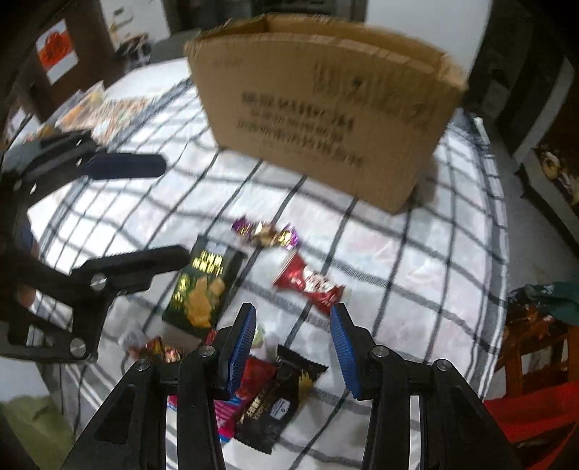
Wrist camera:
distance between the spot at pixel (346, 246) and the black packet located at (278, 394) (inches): 5
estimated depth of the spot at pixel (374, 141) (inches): 6
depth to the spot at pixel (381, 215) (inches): 8
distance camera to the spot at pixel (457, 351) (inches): 6
